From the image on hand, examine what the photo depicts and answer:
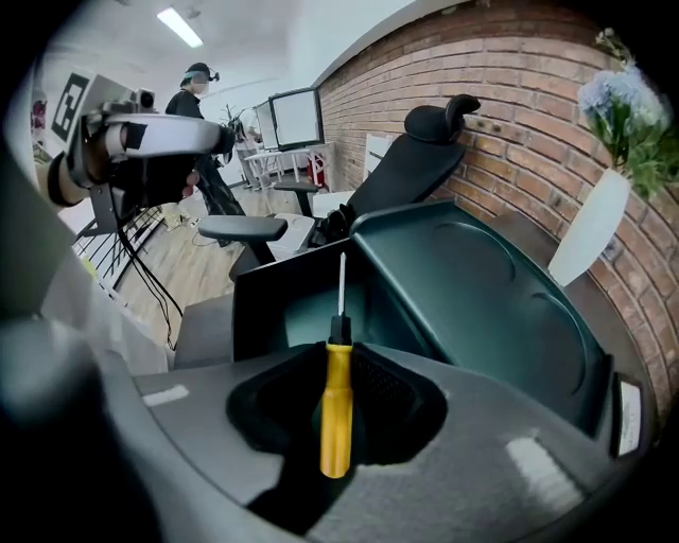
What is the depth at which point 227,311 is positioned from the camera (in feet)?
0.540

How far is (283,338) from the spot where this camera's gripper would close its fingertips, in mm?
57

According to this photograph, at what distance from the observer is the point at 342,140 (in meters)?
1.270

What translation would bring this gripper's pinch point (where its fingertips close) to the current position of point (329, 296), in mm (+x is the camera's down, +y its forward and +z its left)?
(-21, 59, 3)

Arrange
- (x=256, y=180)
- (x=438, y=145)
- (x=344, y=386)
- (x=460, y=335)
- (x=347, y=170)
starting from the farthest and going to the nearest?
(x=256, y=180), (x=347, y=170), (x=438, y=145), (x=344, y=386), (x=460, y=335)

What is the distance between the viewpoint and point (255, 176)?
2372 mm

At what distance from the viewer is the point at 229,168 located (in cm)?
255.1

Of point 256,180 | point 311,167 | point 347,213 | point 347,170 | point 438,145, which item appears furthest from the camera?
point 256,180

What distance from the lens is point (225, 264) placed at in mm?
1302

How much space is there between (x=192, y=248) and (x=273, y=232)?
1983 mm

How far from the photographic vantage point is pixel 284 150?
1121 millimetres

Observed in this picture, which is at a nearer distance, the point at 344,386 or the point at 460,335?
the point at 460,335

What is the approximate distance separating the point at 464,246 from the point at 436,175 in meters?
0.257

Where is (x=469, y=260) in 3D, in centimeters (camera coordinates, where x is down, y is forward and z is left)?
(-0.5, 10.9, -10.4)

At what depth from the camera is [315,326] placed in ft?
0.479

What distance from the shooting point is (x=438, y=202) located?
154 millimetres

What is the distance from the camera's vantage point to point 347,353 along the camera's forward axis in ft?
0.327

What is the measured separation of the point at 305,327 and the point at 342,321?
5.5 centimetres

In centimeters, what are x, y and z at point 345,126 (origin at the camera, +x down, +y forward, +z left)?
(-118.4, 112.1, -5.0)

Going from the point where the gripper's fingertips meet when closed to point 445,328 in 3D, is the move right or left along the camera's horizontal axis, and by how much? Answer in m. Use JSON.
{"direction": "right", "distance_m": 0.065}

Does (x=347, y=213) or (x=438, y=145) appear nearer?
(x=438, y=145)

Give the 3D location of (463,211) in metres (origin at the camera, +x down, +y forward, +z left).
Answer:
(-0.061, 0.150, -0.138)

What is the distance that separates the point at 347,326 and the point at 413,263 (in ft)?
0.211

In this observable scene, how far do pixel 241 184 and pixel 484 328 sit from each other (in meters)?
3.934

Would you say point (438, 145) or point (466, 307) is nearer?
point (466, 307)

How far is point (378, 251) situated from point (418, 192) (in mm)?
297

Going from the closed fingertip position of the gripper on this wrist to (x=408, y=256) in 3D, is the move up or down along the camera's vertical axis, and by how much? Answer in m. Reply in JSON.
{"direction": "up", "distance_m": 0.060}
